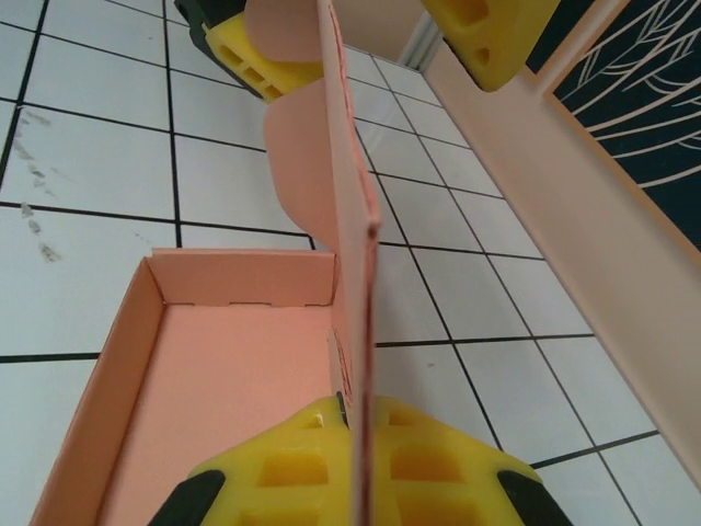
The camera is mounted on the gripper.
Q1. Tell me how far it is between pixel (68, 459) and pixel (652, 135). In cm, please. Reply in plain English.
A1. The actual distance between pixel (68, 459) and pixel (652, 135) is close to 54.8cm.

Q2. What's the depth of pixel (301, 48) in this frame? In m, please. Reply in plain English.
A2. Pixel (301, 48) has a depth from the camera of 0.172m.

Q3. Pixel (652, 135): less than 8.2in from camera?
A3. no

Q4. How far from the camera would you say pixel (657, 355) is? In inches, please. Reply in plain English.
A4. In camera coordinates, pixel (657, 355) has a depth of 16.8in.

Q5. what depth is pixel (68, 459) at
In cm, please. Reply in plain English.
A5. Relative to the camera, pixel (68, 459) sits at a depth of 15.3cm.

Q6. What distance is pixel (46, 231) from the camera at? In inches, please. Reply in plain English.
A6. Pixel (46, 231) appears at a camera distance of 9.8in.

